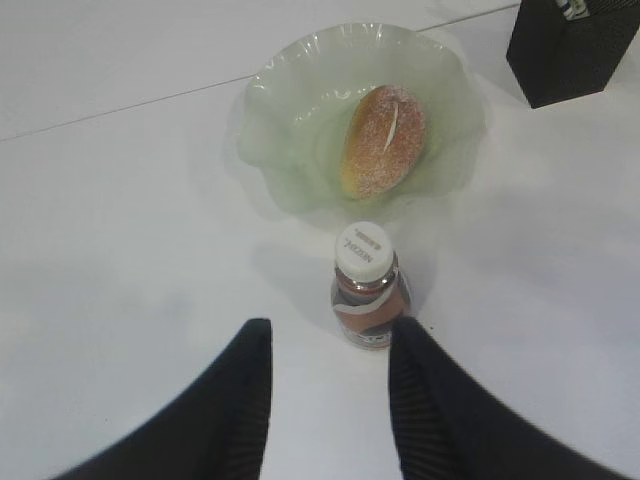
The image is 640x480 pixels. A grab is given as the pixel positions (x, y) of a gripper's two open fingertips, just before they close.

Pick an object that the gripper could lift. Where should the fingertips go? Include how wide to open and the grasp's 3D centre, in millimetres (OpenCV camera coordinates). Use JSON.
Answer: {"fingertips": [[318, 287], [418, 272]], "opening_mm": 59, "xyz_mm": [28, 33, 287]}

